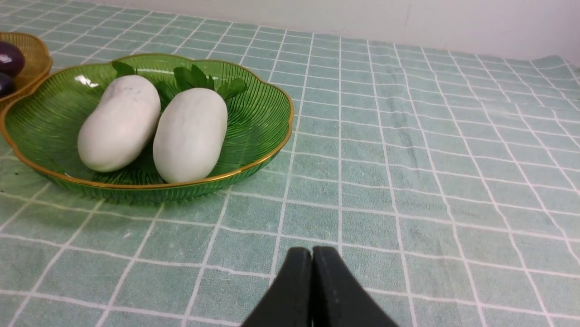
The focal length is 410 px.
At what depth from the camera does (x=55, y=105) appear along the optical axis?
0.400 meters

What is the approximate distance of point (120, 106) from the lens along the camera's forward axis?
0.343 m

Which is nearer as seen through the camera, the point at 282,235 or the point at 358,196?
the point at 282,235

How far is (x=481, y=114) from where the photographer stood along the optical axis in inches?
20.97

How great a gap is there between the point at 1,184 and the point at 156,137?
0.413 feet

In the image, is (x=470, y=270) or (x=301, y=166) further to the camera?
(x=301, y=166)

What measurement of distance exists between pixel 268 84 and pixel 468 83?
1.080ft

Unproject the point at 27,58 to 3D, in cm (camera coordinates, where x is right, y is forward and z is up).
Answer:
(-30.6, 46.5, 12.7)

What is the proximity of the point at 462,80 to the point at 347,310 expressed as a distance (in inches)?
24.22

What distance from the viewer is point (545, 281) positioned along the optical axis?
309 mm

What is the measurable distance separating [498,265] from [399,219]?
8.1 cm

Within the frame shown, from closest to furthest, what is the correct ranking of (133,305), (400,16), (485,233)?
(133,305) < (485,233) < (400,16)

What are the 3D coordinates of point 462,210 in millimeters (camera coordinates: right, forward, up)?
(146, 367, -36)

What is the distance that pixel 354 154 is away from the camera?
1.398ft

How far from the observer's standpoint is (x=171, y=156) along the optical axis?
325 mm

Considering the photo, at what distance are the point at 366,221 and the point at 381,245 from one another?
26 millimetres

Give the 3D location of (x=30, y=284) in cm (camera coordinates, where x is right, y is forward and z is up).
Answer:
(-16.9, 26.0, -7.2)

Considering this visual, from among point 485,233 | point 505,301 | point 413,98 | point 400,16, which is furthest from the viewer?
point 400,16

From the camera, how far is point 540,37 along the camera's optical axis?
2.336 feet

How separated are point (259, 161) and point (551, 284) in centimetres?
23.9

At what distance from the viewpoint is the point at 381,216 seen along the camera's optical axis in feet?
1.137

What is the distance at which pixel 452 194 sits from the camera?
387mm

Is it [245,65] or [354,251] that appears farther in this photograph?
[245,65]
